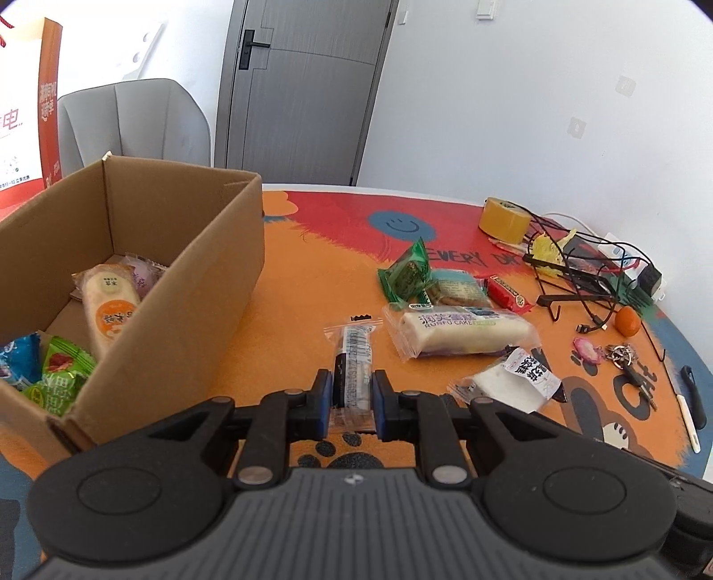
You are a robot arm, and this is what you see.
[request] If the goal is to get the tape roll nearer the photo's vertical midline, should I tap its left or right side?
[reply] Right
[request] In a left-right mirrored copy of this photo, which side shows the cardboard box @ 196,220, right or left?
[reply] Right
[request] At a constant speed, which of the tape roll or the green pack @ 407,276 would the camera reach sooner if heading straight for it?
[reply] The green pack
